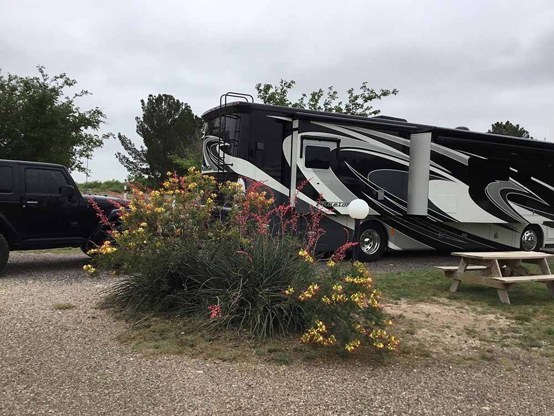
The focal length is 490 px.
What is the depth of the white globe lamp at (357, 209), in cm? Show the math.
Edges: (347, 208), (369, 208)
Physical size ≈ 27.6 cm
Size in pixels = 369 - 347 = 22 px
Depth = focal length · physical size / size in pixels = 490 · 27.6 / 22 = 614.7 cm
